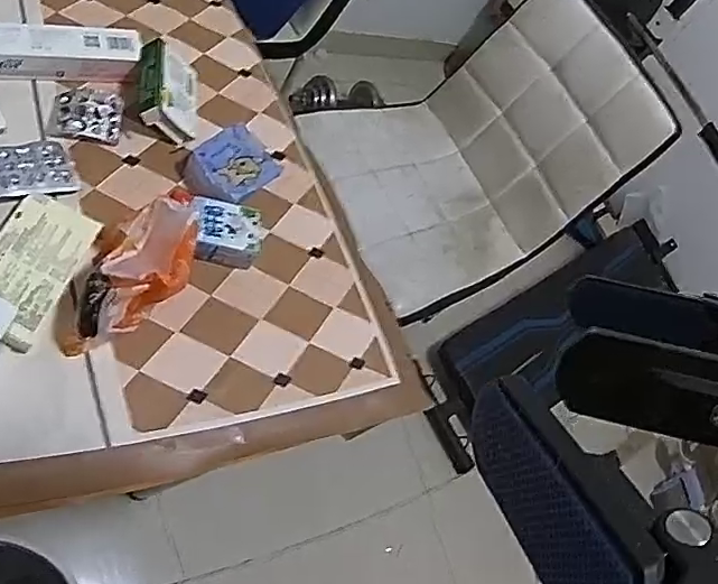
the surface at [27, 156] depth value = 56 cm
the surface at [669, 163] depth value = 202 cm
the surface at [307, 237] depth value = 70 cm
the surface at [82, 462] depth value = 48 cm
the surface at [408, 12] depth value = 202 cm
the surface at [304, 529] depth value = 129 cm
